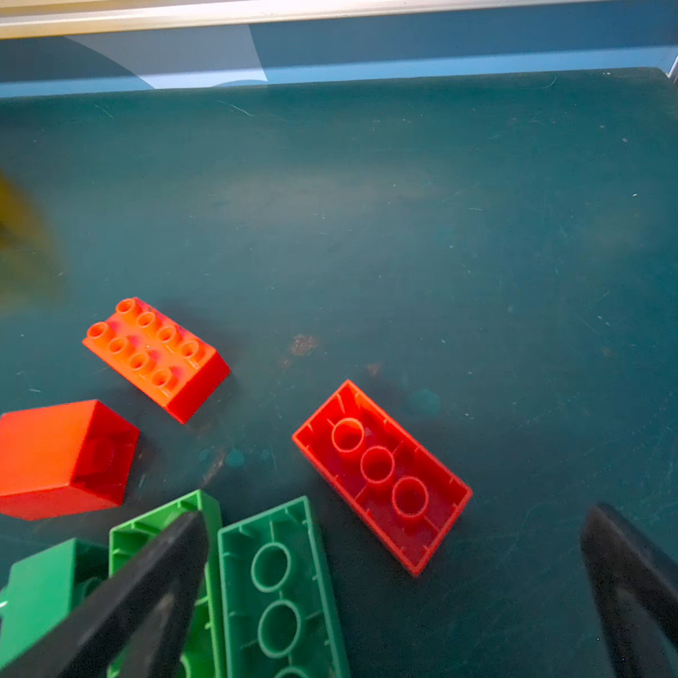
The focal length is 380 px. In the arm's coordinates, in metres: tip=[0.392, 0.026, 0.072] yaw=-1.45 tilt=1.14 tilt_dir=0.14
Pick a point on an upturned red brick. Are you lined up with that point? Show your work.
Upturned red brick: pixel (381, 475)
Where the gripper would land if lowered vertically: (382, 571)
Error right in the image ≈ 0.001 m
Error up in the image ≈ 0.027 m
Image right, in the arm's axes = (cos(yaw), sin(yaw)) = (cos(-1.45), sin(-1.45)) = (0.121, -0.993)
Image up, in the arm's axes = (-sin(yaw), cos(yaw)) = (0.993, 0.121)
Move = error right * image right + error up * image up = 0.001 * (0.121, -0.993) + 0.027 * (0.993, 0.121) = (0.027, 0.002) m
Target = tip + move = (0.392, 0.026) + (0.027, 0.002) = (0.419, 0.028) m
Distance to move = sqrt(0.027^2 + 0.002^2) = 0.027 m
Lined up (within 0.02 m)? 0.027 >= 0.02, so no
